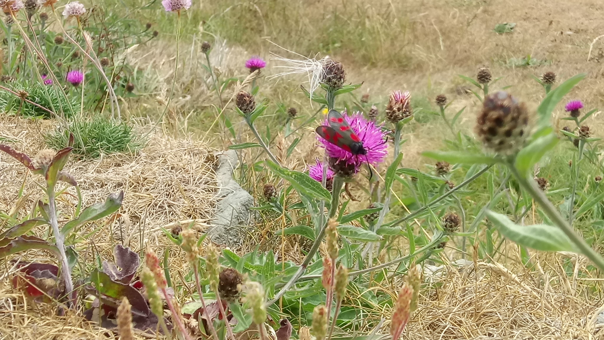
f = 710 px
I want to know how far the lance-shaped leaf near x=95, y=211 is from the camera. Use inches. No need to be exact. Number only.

16

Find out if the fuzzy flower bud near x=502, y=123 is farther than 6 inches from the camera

yes

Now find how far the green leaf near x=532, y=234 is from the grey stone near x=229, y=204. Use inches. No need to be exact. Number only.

14

